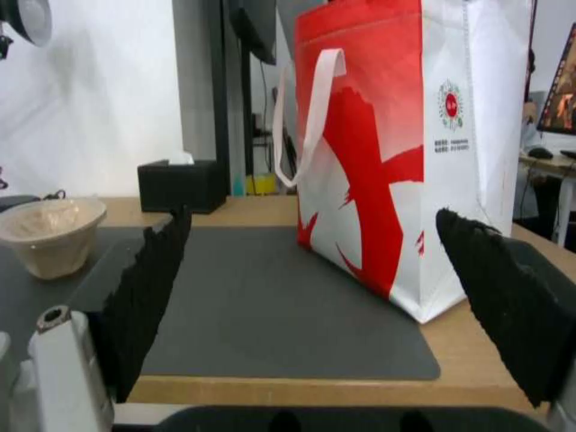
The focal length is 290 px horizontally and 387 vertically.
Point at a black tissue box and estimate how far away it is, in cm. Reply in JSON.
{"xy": [168, 186], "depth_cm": 75.5}
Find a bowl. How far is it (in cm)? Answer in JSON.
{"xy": [47, 240], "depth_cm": 40.8}
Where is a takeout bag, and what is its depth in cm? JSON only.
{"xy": [396, 96], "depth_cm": 32.7}
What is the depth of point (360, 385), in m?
0.295
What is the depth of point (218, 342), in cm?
34.5
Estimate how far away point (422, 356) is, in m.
0.320
